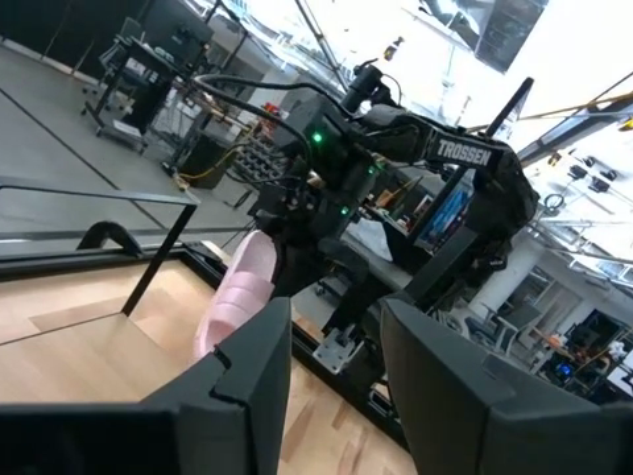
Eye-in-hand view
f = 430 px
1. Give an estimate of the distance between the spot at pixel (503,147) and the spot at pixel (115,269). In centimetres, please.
54.5 centimetres
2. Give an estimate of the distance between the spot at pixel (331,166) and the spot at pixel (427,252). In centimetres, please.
75.9 centimetres
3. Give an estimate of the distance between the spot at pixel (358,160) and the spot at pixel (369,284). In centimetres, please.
54.4 centimetres
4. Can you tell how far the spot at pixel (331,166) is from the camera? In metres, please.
0.477 metres
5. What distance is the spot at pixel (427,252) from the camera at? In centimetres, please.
117.1 centimetres
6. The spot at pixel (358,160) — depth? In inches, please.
19.1 inches
